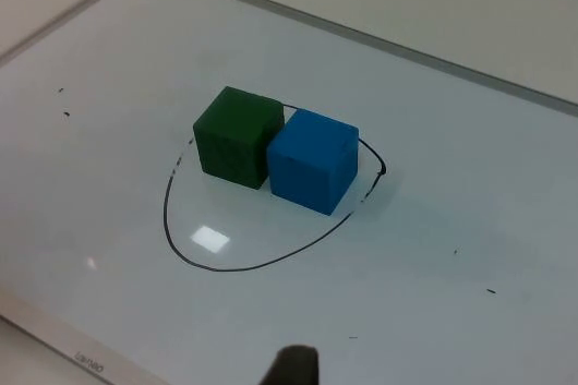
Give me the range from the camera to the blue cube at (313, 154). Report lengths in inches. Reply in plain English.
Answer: Relative to the camera, the blue cube at (313, 154) sits at a depth of 18.0 inches.
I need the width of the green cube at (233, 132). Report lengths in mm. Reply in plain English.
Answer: The green cube at (233, 132) has a width of 53 millimetres.
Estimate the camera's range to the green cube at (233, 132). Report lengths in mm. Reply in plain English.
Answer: Seen from the camera, the green cube at (233, 132) lies at a depth of 473 millimetres.
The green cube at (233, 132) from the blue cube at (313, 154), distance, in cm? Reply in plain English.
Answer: The distance separating the green cube at (233, 132) and the blue cube at (313, 154) is roughly 6.1 centimetres.
